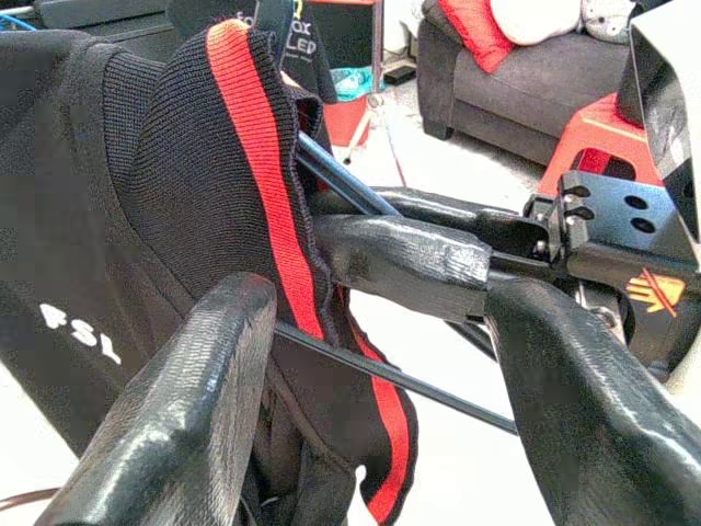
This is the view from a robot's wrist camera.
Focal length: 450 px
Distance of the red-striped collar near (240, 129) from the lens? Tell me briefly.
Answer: The red-striped collar near (240, 129) sits 0.118 metres from the camera.
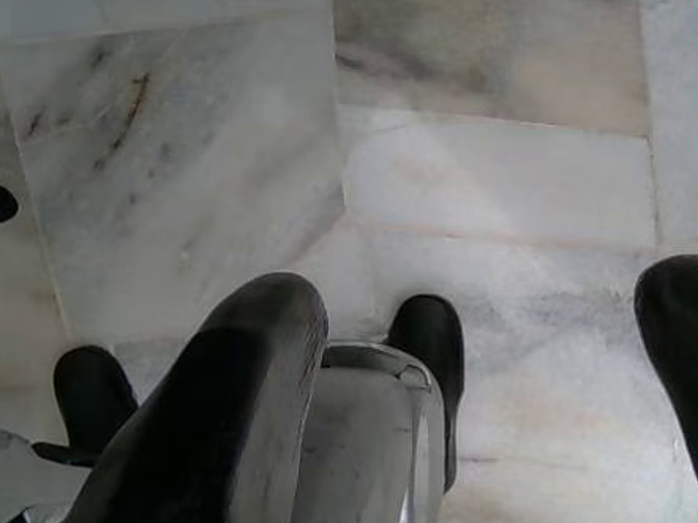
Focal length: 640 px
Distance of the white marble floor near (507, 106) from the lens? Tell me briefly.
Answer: The white marble floor near (507, 106) sits 0.623 metres from the camera.
